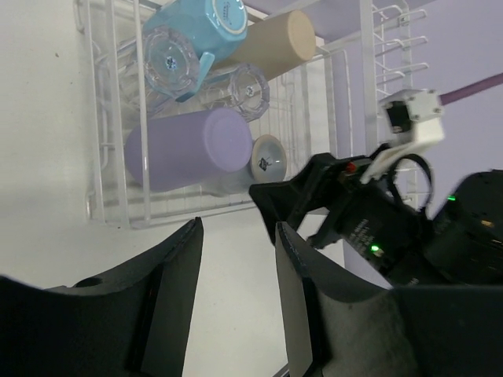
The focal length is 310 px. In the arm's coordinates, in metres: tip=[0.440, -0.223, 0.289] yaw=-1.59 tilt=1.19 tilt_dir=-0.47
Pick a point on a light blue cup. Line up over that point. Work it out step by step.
Light blue cup: at (200, 27)
Where the gripper would land: (61, 223)
Gap right in the picture ≈ 0.067 m
Gap up in the picture ≈ 0.195 m
Picture right, in the arm's axes = (cos(yaw), sin(yaw)) = (cos(-1.59), sin(-1.59)) = (-0.019, -1.000)
Picture up, in the arm's axes = (-sin(yaw), cos(yaw)) = (1.000, -0.019)
Move = gap right * picture right + gap up * picture up = 0.067 * (-0.019, -1.000) + 0.195 * (1.000, -0.019) = (0.194, -0.071) m
Goal = tip + move = (0.440, -0.223) + (0.194, -0.071) = (0.634, -0.294) m
Length of the move = sqrt(0.194^2 + (-0.071)^2) = 0.207 m
Lined up already (within 0.02 m)? 0.207 >= 0.02, so no
